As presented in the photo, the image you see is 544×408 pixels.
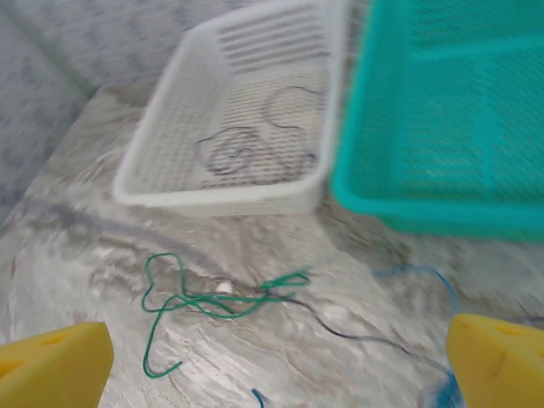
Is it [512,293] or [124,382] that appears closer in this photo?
[512,293]

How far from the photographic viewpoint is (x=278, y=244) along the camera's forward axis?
1.325ft

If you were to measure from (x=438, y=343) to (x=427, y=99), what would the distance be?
295 mm

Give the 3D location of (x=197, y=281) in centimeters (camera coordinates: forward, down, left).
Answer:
(41.8, 9.5, 9.1)

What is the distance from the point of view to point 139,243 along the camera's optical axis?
487mm

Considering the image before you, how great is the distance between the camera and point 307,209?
39.6 cm

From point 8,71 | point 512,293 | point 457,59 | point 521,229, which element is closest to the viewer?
point 521,229

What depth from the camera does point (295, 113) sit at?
50.4 centimetres

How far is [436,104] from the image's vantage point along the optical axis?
0.423m

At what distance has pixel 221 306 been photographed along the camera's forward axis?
387mm

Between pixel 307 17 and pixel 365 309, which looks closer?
pixel 365 309

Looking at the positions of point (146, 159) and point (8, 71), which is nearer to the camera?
point (146, 159)

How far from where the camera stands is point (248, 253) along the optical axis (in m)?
0.412

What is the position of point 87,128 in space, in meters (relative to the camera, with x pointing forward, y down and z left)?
(0.725, -0.161, 0.393)

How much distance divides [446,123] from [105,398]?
1.661 feet

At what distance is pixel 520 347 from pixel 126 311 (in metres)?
0.446

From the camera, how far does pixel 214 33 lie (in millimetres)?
551

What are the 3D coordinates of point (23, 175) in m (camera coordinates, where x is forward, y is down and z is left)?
(0.738, -0.061, 0.540)

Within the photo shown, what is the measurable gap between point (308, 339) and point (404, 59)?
15.19 inches

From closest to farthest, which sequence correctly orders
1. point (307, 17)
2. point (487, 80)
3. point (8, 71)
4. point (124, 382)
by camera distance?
1. point (124, 382)
2. point (487, 80)
3. point (307, 17)
4. point (8, 71)

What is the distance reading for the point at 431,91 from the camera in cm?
43.7

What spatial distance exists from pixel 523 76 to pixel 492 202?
182 mm

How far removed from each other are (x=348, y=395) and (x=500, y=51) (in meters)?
0.449
